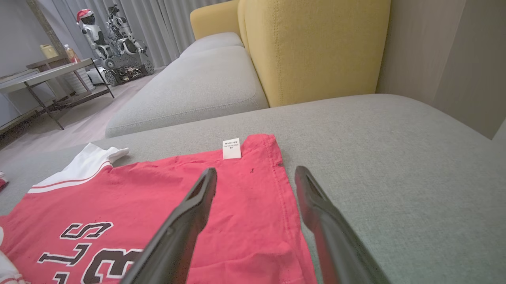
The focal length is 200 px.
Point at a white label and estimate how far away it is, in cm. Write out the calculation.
Position in the image: (231, 144)
Edge pixels: (230, 139), (232, 158)
Size in pixels = sqrt((232 - 230)**2 + (158 - 139)**2) = 19 px
Physical size ~ 2.9 cm
Distance from the camera = focal length * physical size / size in pixels = 200 * 2.9 / 19 = 30.5 cm
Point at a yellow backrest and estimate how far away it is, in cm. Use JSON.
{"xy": [313, 40], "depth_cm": 46.1}
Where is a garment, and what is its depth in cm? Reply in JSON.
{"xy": [80, 227], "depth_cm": 23.2}
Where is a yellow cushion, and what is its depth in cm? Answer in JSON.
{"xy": [213, 19], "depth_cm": 236.9}
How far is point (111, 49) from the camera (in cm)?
289.3
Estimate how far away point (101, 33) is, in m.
2.842
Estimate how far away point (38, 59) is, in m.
2.246
